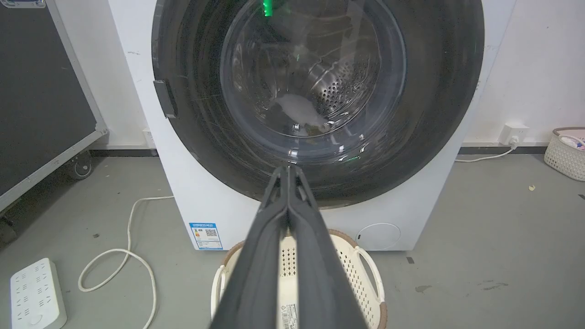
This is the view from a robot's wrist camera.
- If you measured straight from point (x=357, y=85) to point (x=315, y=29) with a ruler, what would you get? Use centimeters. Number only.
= 12.1
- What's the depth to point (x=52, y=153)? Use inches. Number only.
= 30.8
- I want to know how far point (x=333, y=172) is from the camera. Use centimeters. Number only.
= 42.8
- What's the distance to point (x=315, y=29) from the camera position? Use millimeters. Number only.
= 351
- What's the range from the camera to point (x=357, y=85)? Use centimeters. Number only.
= 40.3
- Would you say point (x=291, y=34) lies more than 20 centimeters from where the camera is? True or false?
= true
